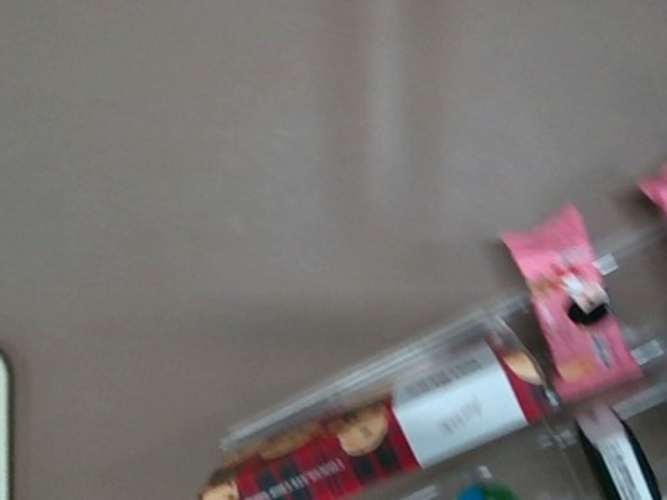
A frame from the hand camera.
[request] How far would I have to move to get from the spot at pixel column 423, row 493 to the spot at pixel column 400, row 196 in a straight line? Measure in mm. Answer in a sentence.
[reply] A string stretched from the spot at pixel column 423, row 493 to the spot at pixel column 400, row 196 would measure 227 millimeters.
[request] In this picture, how far from the camera is the spot at pixel column 635, row 472? Measure in mm. Answer in a sentence.
[reply] The spot at pixel column 635, row 472 appears at a camera distance of 383 millimeters.
[request] Measure how far the spot at pixel column 24, row 328 and the spot at pixel column 635, row 472 are from each other. Measure in mm. Answer in a sentence.
[reply] Going straight from the spot at pixel column 24, row 328 to the spot at pixel column 635, row 472 covers 477 millimeters.
[request] what is distance of the spot at pixel column 24, row 328 to the camera
Measure in mm. Answer in a sentence.
[reply] The range from the camera to the spot at pixel column 24, row 328 is 578 millimeters.
[request] Depth to the spot at pixel column 400, row 196, please. Measure in mm. Answer in a sentence.
[reply] From the look of it, the spot at pixel column 400, row 196 is 541 millimeters from the camera.
[request] camera to the spot at pixel column 473, row 116 distance pls
Measure in mm. Answer in a sentence.
[reply] The distance from the camera to the spot at pixel column 473, row 116 is 533 millimeters.
